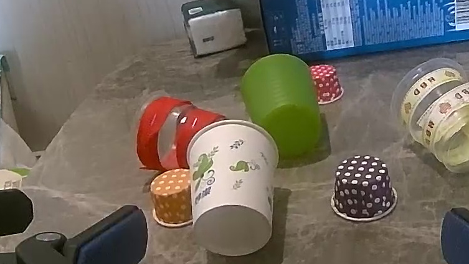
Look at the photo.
**Looking at the gripper camera image, is the white paper cup at (233, 156) narrower than 30 millimetres?**
nope

**Is a gripper opening of 100 millimetres wide enough to fit around the green plastic cup at (278, 85)?**
yep

**If the robot picked up the white paper cup at (233, 156), which way would it have to carry it in the image to reach the green plastic cup at (278, 85), down or up?**
up

